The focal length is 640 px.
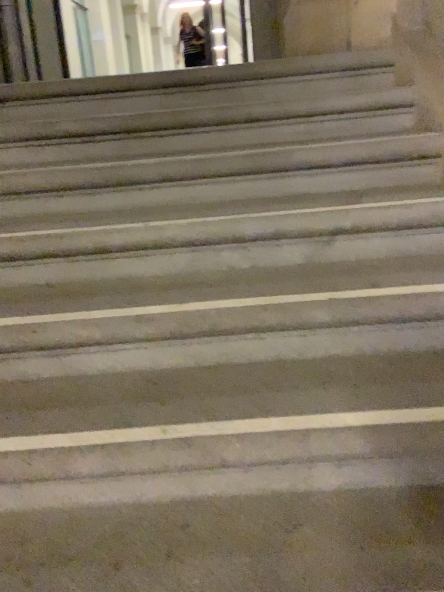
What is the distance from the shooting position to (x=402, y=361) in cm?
151

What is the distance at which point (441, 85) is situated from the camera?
80.3 inches

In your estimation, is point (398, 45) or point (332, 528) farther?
point (398, 45)

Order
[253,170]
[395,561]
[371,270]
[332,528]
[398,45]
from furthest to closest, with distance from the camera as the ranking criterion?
[398,45] > [253,170] > [371,270] > [332,528] > [395,561]

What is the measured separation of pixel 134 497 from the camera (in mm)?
1338

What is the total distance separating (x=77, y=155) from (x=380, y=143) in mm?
1039

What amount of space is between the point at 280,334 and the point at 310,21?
70.8 inches

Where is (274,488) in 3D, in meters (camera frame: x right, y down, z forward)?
(0.11, 0.39, 1.32)

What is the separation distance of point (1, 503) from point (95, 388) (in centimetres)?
31

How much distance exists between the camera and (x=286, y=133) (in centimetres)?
228

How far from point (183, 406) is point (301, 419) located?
268 mm

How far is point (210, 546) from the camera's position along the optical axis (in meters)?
1.20

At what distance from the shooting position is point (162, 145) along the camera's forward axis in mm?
2244

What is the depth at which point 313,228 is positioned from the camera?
1793mm

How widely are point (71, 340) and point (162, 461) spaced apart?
456 mm

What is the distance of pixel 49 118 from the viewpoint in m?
2.45

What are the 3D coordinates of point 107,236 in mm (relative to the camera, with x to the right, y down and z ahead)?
(-331, -171, 1851)

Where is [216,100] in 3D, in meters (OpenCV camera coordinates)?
(-0.02, -0.75, 2.41)

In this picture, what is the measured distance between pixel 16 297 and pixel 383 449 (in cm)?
102

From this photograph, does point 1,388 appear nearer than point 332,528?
No

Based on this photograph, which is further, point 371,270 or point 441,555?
point 371,270

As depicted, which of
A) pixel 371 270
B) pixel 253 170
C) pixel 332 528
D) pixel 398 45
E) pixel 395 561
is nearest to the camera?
pixel 395 561

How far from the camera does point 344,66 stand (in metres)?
2.55
